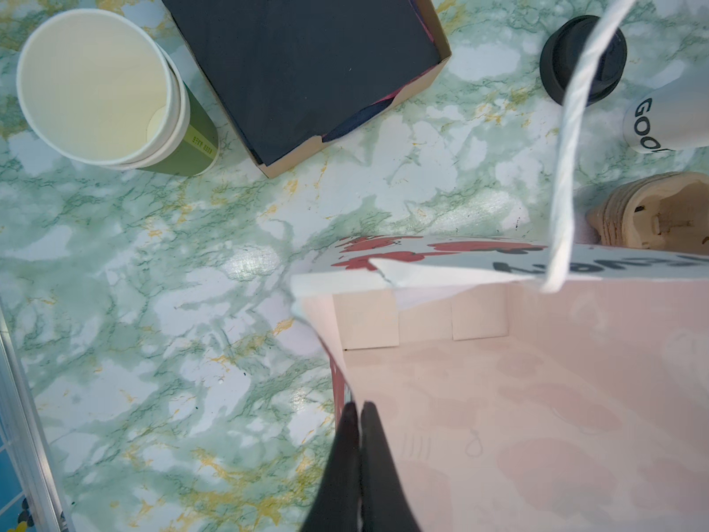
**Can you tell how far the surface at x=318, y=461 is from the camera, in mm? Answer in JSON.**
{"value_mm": 354}

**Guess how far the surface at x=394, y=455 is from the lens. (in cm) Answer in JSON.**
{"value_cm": 19.8}

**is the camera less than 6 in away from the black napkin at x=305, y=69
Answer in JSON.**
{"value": false}

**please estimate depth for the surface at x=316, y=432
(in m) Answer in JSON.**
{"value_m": 0.350}

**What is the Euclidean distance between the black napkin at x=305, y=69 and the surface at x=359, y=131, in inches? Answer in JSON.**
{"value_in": 3.3}

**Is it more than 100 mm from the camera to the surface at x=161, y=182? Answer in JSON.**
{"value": true}

